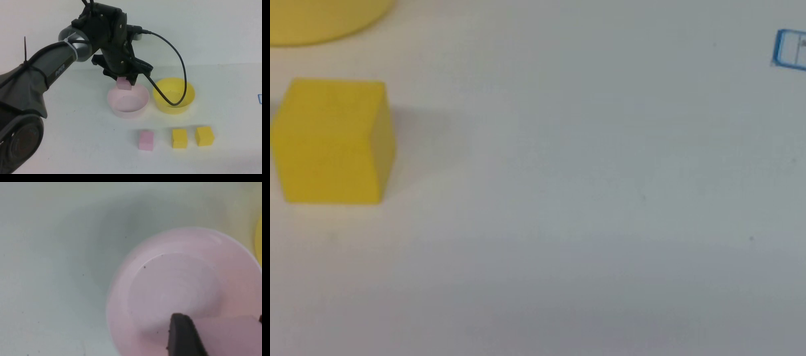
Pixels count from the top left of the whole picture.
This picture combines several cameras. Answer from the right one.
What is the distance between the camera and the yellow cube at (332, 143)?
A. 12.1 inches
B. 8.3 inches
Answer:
A
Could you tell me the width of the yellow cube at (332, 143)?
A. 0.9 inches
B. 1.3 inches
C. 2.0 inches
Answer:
C
